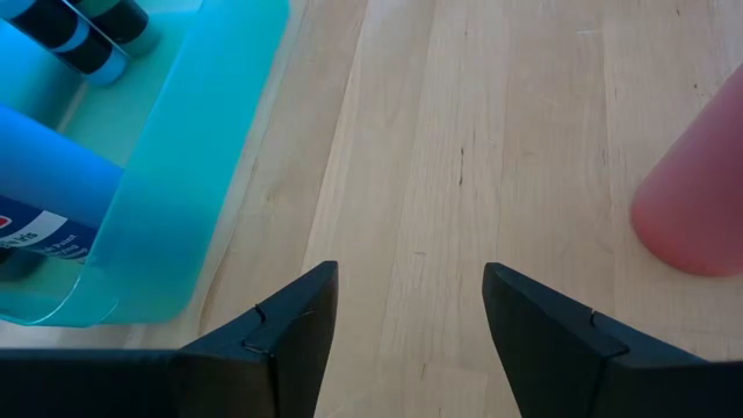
(1) Looking at the image, how far left or right of the fingertips is the translucent green tray seen at (164, 122) (inches)?
Solution: 4.1 in to the left
(2) My fingers vs the pink bottle seen at (687, 204): how far apart, left to right (inches)?
Solution: 3.7 in to the right
(3) How far must I push the gripper forward so the fingertips line up with the pink bottle seen at (687, 204) (inches)?
Solution: 0.8 in
(4) Given the gripper's current pointing direction, how far ahead of the fingertips is the translucent green tray seen at (164, 122) (inches)?
Solution: 2.9 in
